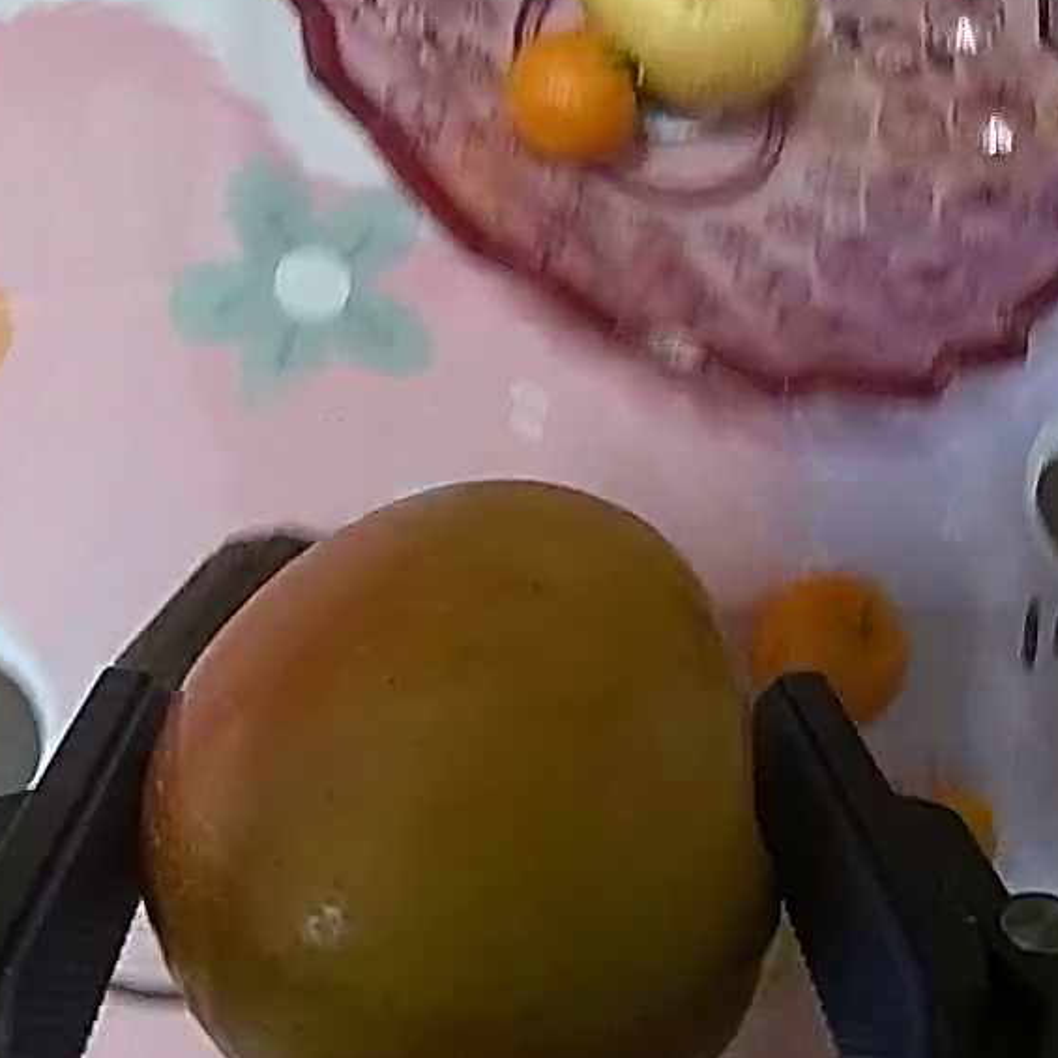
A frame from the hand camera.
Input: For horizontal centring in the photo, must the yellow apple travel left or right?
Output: left
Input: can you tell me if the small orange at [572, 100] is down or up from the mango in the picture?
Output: up
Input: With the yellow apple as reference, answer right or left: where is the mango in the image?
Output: left
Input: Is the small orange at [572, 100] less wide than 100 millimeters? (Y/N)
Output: Y
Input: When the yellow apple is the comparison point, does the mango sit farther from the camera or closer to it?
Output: closer
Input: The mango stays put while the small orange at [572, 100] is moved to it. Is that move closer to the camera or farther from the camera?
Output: closer
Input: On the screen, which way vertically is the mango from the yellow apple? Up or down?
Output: down
